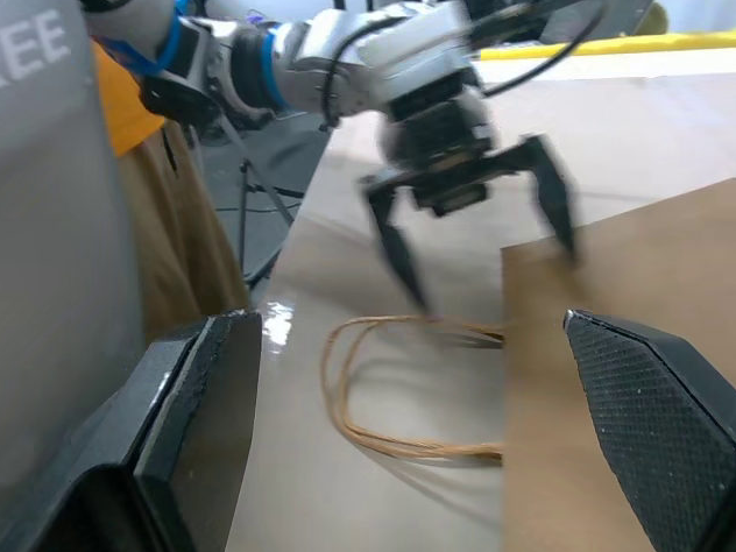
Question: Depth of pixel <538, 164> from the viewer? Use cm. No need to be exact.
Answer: Roughly 24 centimetres from the viewpoint.

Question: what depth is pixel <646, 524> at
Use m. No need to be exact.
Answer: Maybe 0.08 metres.

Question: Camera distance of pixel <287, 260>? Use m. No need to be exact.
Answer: Approximately 0.35 metres.

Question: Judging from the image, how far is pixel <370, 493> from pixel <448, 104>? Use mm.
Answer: Somewhere around 187 millimetres.

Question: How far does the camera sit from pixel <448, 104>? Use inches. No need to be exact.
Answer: I'd say 9 inches.

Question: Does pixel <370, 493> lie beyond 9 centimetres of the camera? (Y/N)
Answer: Y

